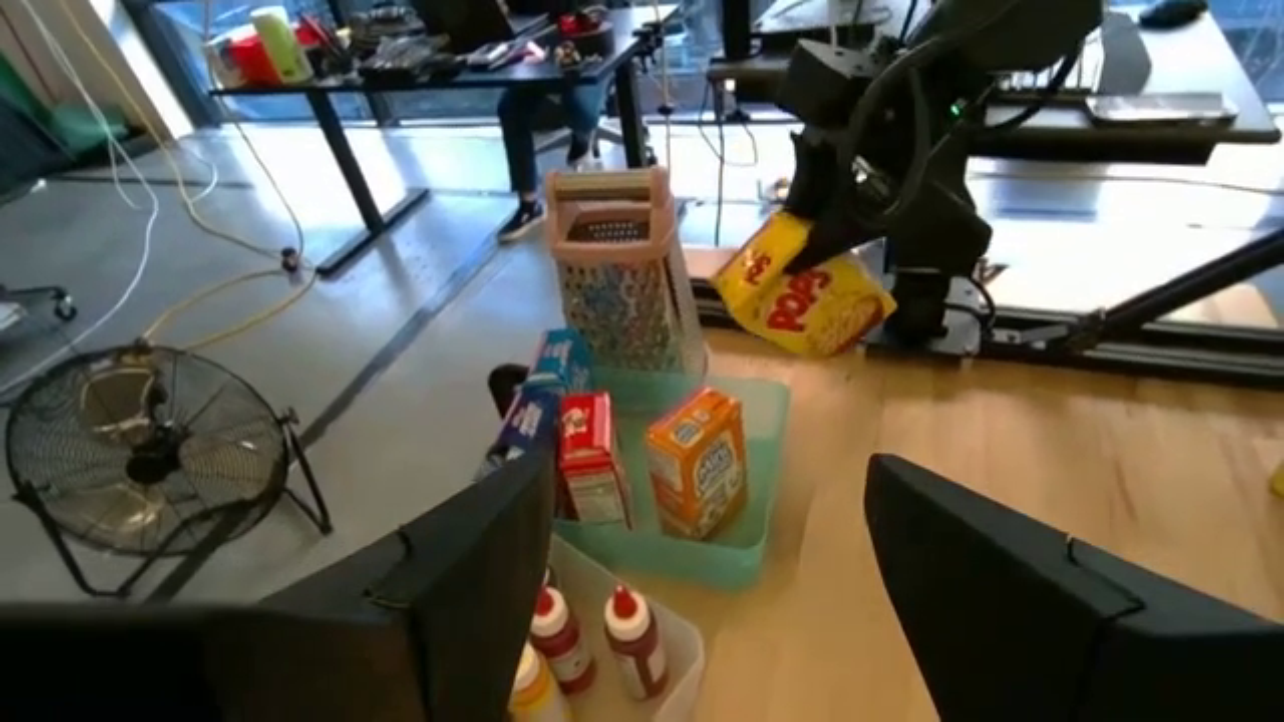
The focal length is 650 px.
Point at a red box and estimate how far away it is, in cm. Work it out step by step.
Location: (590, 468)
Edges: (576, 396), (603, 521)
Size in pixels = √((603 − 576)² + (521 − 396)²) = 128 px
Actual size ≈ 10.2 cm
Depth = focal length × actual size / size in pixels = 650 × 10.2 / 128 = 51.8 cm
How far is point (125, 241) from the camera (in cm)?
334.4
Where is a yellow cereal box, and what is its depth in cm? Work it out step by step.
Location: (813, 309)
Edges: (759, 336), (839, 257)
Size in pixels = √((839 − 759)² + (336 − 257)²) = 112 px
Actual size ≈ 7.8 cm
Depth = focal length × actual size / size in pixels = 650 × 7.8 / 112 = 45.3 cm
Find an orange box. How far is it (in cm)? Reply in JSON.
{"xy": [697, 434], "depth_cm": 48.9}
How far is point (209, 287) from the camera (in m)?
2.857
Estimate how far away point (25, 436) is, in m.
1.455
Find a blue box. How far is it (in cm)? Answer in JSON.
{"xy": [558, 368], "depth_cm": 55.8}
